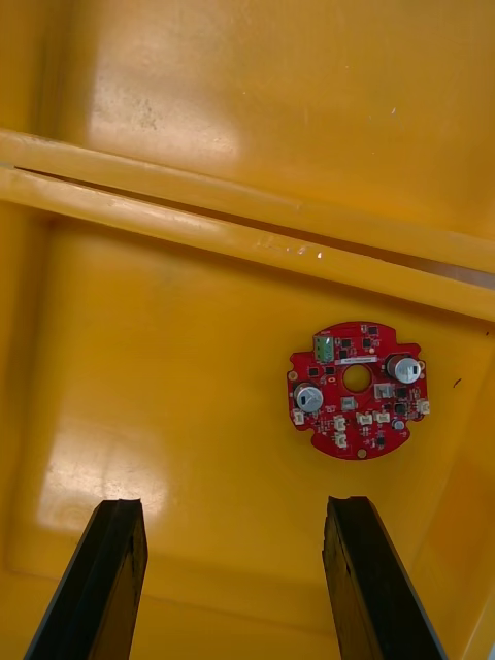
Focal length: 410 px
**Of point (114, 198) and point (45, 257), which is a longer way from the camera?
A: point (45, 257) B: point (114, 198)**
A

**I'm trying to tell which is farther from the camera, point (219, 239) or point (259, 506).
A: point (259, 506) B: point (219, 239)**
A

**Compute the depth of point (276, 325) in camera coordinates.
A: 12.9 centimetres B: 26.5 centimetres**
B

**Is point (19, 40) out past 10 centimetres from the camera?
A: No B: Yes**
B

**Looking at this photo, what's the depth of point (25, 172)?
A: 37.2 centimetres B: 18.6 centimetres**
B

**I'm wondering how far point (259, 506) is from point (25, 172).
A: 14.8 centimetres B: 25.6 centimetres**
B

